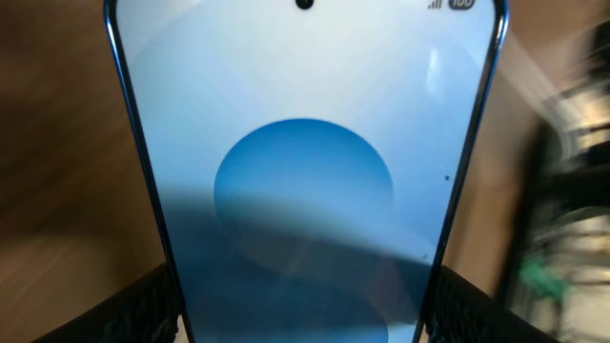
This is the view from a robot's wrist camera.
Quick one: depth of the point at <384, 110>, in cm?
7.3
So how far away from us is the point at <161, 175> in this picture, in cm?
7.5
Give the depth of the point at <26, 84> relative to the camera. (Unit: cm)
17.8
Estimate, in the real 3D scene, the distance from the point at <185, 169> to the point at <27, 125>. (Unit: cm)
16.6
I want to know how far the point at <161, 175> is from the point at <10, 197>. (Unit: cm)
15.4
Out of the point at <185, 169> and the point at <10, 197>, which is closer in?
point at <185, 169>
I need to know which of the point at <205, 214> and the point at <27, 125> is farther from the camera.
point at <27, 125>
